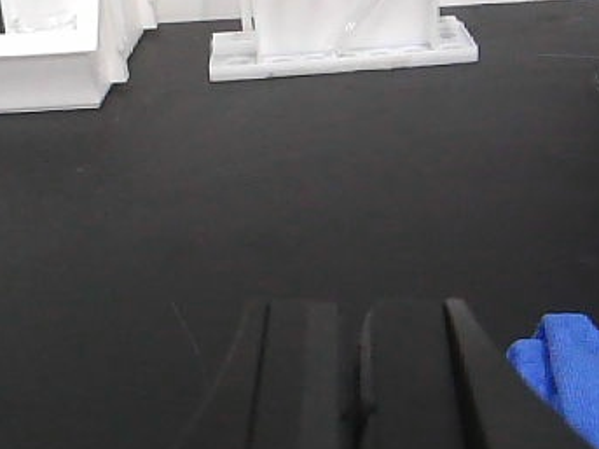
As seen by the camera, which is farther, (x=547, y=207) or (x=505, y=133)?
(x=505, y=133)

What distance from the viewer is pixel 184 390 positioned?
39.4 cm

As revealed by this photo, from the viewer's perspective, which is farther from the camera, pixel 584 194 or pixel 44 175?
pixel 44 175

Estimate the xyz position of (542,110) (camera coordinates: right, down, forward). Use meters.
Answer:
(0.175, -0.082, 0.613)

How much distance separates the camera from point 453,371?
0.321ft

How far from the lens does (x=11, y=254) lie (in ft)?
1.650

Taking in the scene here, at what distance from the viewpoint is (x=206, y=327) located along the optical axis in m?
0.430

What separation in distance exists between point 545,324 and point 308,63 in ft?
1.346

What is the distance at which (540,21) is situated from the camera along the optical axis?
0.777 metres

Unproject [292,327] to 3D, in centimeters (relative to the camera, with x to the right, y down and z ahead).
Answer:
(-0.1, 1.2, 10.7)

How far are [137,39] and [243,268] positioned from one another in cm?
40.3

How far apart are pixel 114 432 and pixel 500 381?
307 mm

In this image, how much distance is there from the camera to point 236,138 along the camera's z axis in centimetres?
60.9

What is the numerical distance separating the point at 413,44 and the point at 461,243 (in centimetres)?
29.3

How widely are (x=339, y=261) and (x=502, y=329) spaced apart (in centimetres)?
9.9

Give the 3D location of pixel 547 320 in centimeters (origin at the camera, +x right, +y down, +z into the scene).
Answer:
(9.8, 3.8, 34.3)

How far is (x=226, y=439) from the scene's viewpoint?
0.287 feet

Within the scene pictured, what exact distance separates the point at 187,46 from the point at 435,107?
10.35 inches

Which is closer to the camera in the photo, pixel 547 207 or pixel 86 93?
pixel 547 207

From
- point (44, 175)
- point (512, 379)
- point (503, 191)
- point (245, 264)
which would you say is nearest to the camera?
point (512, 379)

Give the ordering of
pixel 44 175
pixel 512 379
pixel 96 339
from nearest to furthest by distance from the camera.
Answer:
pixel 512 379, pixel 96 339, pixel 44 175

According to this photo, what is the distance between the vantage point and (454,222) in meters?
0.493

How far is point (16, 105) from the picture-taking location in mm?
669
